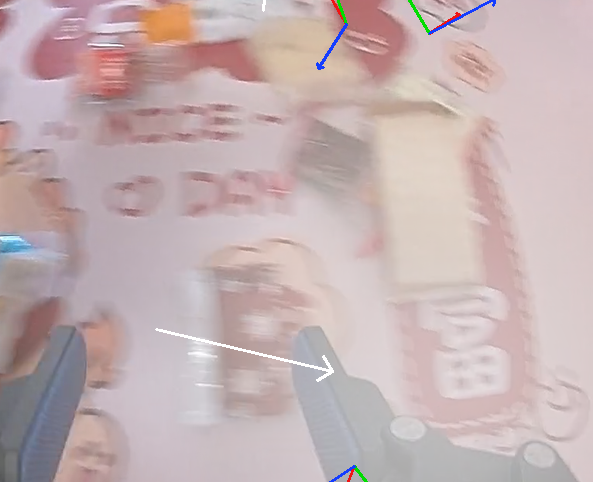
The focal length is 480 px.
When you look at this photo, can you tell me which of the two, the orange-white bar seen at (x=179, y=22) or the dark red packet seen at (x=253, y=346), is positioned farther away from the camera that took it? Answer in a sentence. Seen from the camera, of the orange-white bar seen at (x=179, y=22) and the dark red packet seen at (x=253, y=346) the further one is the orange-white bar.
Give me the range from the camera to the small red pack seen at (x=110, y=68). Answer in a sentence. The range from the camera to the small red pack seen at (x=110, y=68) is 28.6 cm.
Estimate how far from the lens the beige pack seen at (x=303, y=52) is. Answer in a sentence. The estimated depth of the beige pack seen at (x=303, y=52) from the camera is 29.9 cm.
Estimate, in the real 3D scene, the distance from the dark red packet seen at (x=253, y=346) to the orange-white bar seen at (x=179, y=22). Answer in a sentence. As the crow flies, the dark red packet seen at (x=253, y=346) to the orange-white bar seen at (x=179, y=22) is 24.7 cm.
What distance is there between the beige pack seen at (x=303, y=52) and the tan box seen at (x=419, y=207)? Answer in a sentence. distance from the beige pack seen at (x=303, y=52) to the tan box seen at (x=419, y=207) is roughly 12.7 cm
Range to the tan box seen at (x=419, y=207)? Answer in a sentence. Along the camera's viewing axis, the tan box seen at (x=419, y=207) is 27.0 cm out.
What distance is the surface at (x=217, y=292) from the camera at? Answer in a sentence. The depth of the surface at (x=217, y=292) is 24.2 cm.
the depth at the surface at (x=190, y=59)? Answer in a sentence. The surface at (x=190, y=59) sits 33.3 cm from the camera.
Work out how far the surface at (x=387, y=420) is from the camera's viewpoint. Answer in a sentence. The estimated depth of the surface at (x=387, y=420) from the camera is 8.9 cm.
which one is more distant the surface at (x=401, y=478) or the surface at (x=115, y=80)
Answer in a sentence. Between the surface at (x=401, y=478) and the surface at (x=115, y=80), the object deeper in the scene is the surface at (x=115, y=80).
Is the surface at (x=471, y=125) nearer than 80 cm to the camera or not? yes
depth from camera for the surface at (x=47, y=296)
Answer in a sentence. In camera coordinates, the surface at (x=47, y=296) has a depth of 24.4 cm.
